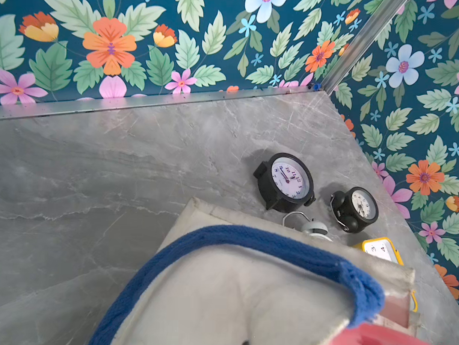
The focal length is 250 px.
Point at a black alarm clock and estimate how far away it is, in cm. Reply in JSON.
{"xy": [286, 184], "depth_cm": 47.1}
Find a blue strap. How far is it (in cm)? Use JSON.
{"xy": [361, 288], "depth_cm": 9.6}
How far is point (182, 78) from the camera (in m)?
0.478
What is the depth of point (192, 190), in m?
0.420
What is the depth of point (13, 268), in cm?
28.1
